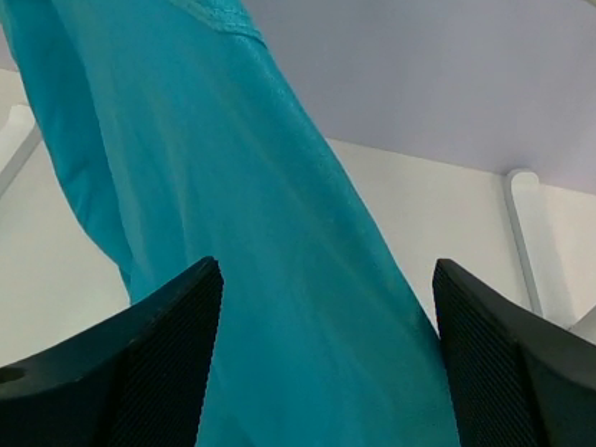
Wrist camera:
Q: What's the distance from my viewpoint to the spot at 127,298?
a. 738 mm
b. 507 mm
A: b.
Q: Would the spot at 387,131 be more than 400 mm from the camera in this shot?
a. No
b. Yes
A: b.
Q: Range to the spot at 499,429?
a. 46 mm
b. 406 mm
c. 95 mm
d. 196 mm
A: c.
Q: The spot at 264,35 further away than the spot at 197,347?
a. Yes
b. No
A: a.
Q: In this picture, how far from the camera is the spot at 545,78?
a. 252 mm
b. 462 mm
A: b.
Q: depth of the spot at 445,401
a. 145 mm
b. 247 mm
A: a.
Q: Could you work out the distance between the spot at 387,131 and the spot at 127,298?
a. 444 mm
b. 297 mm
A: b.
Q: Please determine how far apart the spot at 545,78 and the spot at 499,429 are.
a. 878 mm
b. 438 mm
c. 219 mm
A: b.
